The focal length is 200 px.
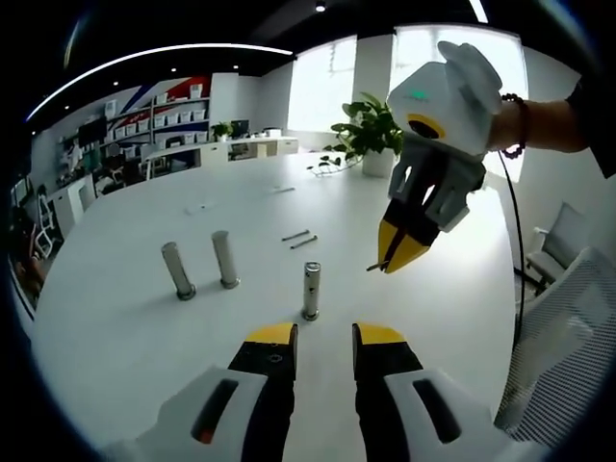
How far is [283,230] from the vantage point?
341 millimetres

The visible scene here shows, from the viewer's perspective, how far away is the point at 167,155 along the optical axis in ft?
10.58

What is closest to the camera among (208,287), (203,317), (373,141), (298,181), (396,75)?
(203,317)

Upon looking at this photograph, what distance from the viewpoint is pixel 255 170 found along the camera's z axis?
735 mm

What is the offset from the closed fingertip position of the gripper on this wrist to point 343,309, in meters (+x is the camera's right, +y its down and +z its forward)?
(0.020, 0.020, 0.088)

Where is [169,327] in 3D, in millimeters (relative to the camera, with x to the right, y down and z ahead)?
(-153, 94, 149)

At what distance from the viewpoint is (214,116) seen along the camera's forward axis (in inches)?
156.60

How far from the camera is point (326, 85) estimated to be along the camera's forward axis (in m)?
3.01

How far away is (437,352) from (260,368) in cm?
17.7

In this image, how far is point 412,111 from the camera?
0.321ft

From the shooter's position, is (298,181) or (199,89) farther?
(199,89)

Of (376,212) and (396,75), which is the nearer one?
(376,212)

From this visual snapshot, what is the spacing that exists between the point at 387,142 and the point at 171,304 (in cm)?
77.5

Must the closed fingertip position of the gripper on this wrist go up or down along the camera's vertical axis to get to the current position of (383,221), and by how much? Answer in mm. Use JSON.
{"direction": "up", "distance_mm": 70}

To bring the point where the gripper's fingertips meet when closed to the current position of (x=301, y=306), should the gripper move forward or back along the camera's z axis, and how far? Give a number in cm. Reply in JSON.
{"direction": "forward", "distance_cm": 8.8}

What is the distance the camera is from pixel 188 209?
1.298 ft

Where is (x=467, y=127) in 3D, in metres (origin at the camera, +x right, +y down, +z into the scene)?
(0.087, -0.063, 0.085)

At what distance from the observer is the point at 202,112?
3.66 meters

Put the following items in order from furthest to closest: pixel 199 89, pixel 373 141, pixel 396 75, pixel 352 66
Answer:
pixel 199 89
pixel 352 66
pixel 396 75
pixel 373 141

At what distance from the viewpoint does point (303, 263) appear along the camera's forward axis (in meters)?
0.27

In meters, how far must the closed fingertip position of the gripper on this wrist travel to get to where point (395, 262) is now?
0.09

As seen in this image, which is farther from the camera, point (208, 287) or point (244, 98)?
point (244, 98)

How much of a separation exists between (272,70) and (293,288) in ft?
18.81

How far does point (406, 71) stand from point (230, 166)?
2598mm

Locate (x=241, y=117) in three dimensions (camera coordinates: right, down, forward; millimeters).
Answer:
(-2102, -3099, 4483)

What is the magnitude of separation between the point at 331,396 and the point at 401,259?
12.8 cm

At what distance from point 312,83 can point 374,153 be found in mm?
3680
